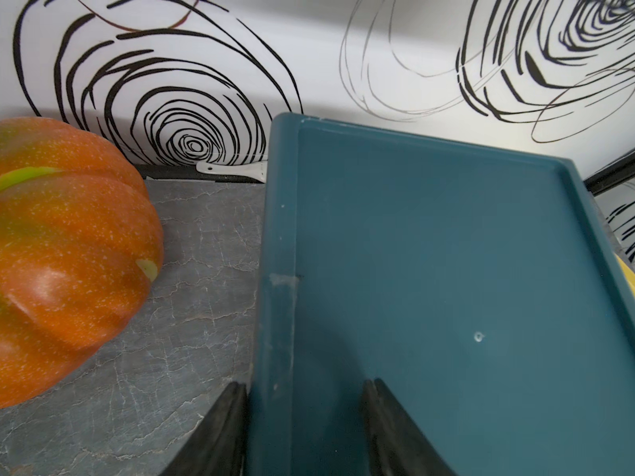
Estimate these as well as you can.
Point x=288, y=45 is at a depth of 10.9 in.
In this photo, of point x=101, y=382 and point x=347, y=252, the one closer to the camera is point x=347, y=252.
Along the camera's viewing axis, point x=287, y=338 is 3.8 in out.
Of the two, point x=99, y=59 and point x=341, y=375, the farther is point x=99, y=59.
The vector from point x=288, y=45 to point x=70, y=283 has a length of 10.9 in.
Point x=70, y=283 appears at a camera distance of 6.7 in.
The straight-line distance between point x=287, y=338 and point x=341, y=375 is 1.0 in.
